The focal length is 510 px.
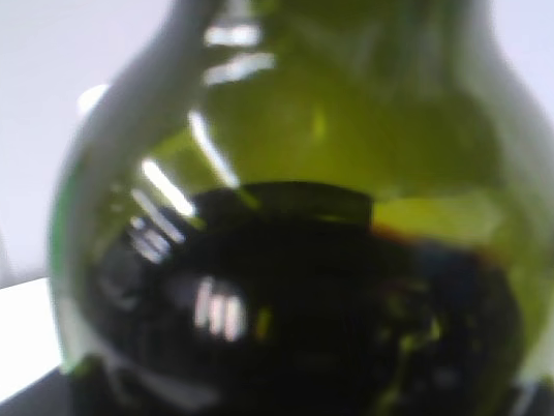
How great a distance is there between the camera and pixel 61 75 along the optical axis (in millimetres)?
359

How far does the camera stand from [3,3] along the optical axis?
0.332 metres

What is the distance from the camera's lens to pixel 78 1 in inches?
13.57

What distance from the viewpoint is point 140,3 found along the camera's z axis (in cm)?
35.6

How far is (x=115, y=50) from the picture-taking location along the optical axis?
36.2 centimetres

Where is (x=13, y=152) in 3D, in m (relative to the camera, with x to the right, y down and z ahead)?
(-0.193, -0.041, 0.374)

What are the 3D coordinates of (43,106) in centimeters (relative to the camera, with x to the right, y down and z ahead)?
(-16.7, -7.3, 36.5)

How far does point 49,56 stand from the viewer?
13.86 inches

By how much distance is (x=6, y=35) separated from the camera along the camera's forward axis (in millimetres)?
337

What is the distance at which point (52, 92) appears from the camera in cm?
36.3

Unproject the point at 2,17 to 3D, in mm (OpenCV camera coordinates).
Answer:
(-179, -125, 333)

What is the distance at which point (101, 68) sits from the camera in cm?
36.5
